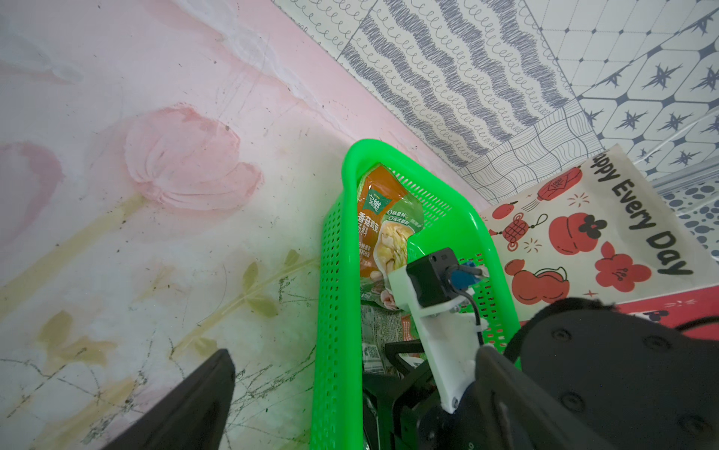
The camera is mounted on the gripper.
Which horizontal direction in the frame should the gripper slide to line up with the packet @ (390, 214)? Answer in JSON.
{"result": "right"}
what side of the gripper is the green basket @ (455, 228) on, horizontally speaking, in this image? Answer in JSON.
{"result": "right"}
